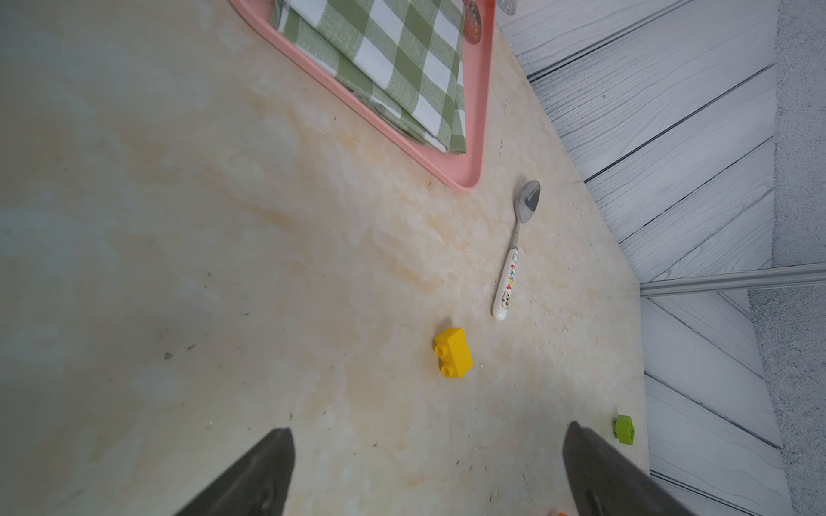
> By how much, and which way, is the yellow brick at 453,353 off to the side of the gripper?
Something like 0.023 meters right.
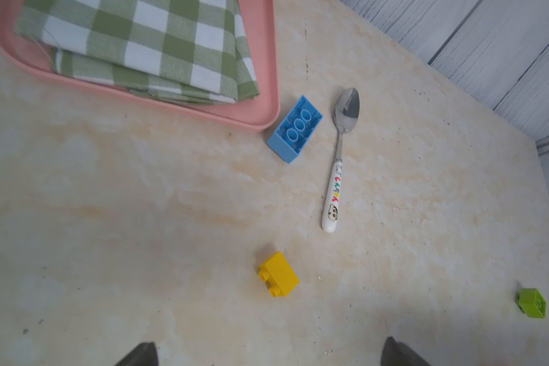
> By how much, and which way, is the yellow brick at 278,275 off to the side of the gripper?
Something like 0.013 meters right.
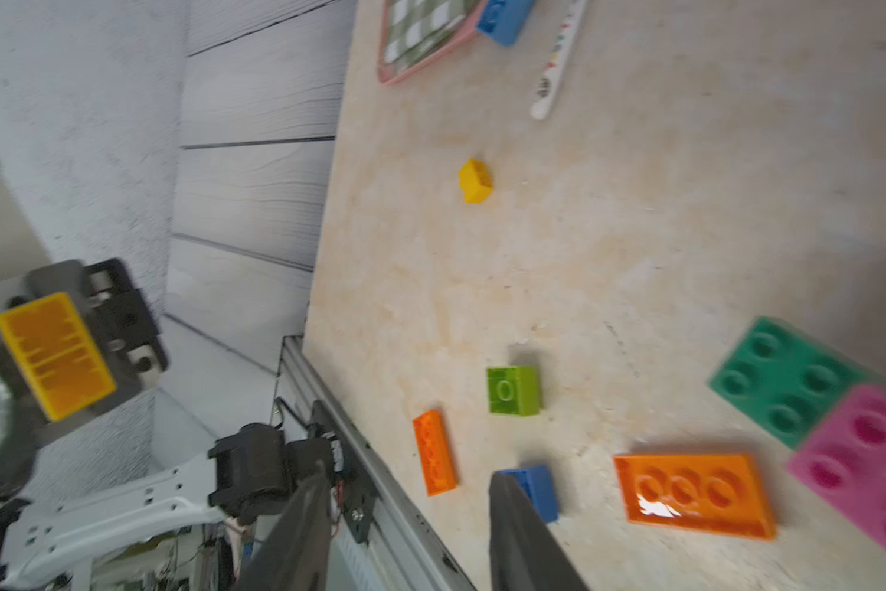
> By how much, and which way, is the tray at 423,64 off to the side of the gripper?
Something like 0.010 meters right.
